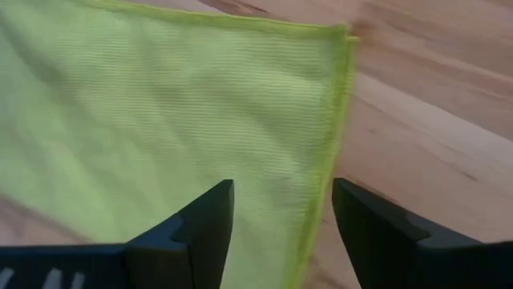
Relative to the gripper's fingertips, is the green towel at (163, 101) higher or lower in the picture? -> higher
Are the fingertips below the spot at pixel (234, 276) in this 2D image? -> no
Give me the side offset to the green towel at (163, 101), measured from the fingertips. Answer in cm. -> left 6.8 cm
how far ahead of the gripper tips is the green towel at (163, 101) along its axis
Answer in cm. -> 5.7 cm
